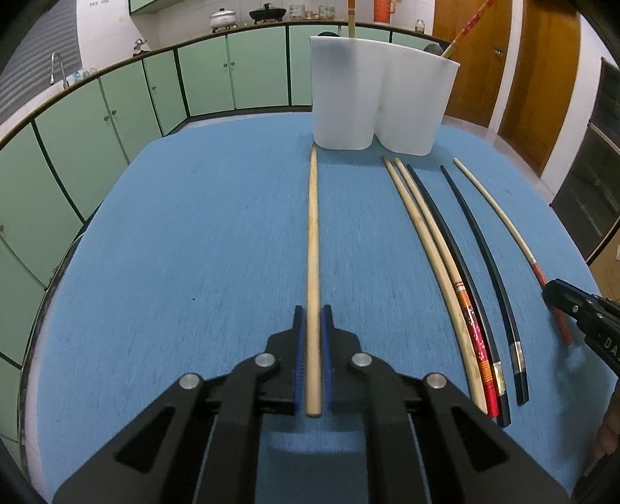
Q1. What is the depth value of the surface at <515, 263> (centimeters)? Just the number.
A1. 14.5

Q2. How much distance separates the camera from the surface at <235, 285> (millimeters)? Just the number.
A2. 139

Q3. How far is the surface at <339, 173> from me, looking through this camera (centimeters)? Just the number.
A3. 21.3

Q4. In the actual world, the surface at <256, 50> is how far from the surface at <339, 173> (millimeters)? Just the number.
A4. 1856

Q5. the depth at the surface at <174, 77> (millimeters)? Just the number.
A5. 1369

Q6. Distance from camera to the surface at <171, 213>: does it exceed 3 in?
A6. Yes.

